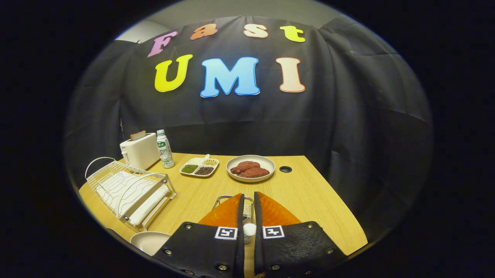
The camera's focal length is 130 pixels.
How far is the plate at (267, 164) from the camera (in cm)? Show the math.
True size: about 20.3 cm
Edge pixels: (226, 168), (274, 168)
Size in the image = 274 - 226 = 48 px
Depth = focal length * true size / size in the image = 130 * 20.3 / 48 = 55.0 cm
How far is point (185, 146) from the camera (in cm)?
75.3
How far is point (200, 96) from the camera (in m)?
0.67
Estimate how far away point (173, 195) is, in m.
0.33
